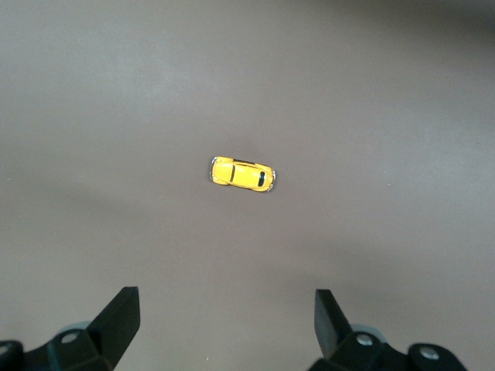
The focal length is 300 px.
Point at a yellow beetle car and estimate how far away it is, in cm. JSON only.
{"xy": [241, 174], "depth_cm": 49.6}
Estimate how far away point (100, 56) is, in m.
0.518
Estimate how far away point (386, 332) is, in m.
0.553
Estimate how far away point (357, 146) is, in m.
0.519
